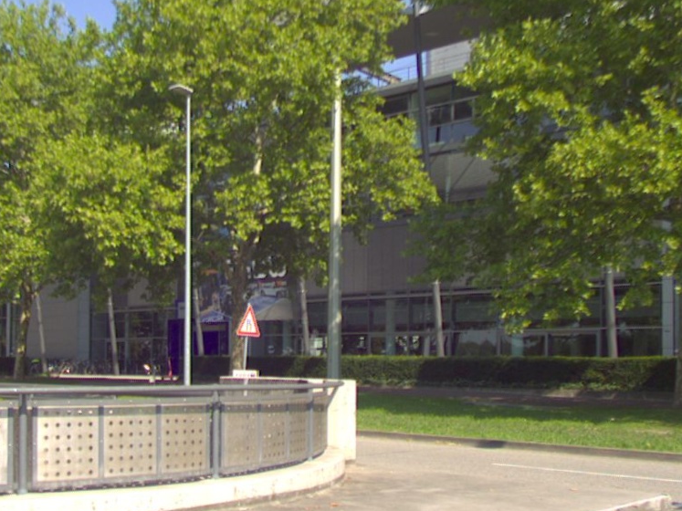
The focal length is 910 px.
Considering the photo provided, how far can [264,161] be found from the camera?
2899cm

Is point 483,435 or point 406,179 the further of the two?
point 406,179

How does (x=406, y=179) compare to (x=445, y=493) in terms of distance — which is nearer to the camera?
(x=445, y=493)

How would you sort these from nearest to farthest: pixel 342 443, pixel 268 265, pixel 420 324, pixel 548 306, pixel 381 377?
pixel 342 443
pixel 548 306
pixel 381 377
pixel 268 265
pixel 420 324

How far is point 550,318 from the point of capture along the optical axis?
810 inches

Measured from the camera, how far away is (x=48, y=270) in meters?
30.5

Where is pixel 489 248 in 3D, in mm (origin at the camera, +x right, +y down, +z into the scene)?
(3735, -128, 24542)

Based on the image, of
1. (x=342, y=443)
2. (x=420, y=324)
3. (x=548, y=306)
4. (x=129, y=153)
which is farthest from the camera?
(x=420, y=324)

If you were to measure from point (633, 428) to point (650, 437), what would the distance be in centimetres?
169

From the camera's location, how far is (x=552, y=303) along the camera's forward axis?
21.2m

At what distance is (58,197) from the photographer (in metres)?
26.5

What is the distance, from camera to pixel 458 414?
2360 cm

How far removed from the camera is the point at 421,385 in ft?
118

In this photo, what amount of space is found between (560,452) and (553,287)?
5.05 m

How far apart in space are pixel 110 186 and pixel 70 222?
5.39 ft

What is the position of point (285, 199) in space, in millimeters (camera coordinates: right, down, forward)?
(-2022, -1900, 32469)

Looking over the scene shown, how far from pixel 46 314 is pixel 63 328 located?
2493 millimetres

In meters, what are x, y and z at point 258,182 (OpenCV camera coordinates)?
(-2.57, -2.17, 28.27)

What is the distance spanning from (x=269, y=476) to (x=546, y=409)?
2016 centimetres

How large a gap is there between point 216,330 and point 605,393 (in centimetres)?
3148

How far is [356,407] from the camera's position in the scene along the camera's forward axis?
11623 millimetres

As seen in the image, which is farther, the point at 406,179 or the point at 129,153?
the point at 406,179

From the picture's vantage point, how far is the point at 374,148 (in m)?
32.4
